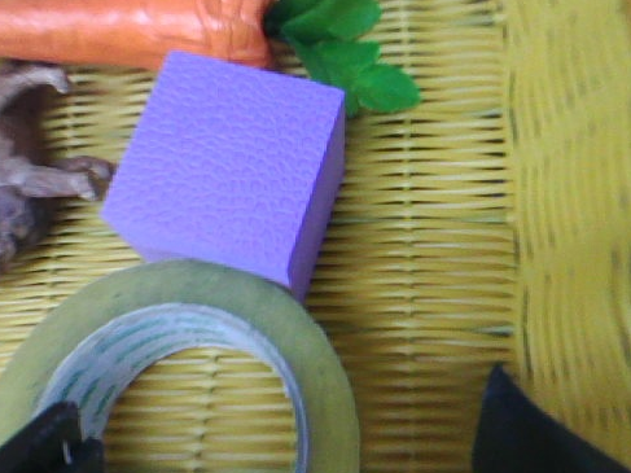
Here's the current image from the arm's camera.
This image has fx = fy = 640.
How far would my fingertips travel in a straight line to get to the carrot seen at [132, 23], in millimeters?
Distance is 181 mm.
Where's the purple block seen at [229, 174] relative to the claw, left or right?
Easy: left.
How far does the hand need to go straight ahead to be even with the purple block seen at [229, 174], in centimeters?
9.1 cm along the approach axis.
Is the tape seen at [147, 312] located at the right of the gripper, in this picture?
No
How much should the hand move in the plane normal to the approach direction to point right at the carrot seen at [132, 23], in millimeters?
Move 55 mm left and 72 mm up.
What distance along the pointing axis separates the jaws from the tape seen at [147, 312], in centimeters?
The tape seen at [147, 312] is 8.4 cm ahead.
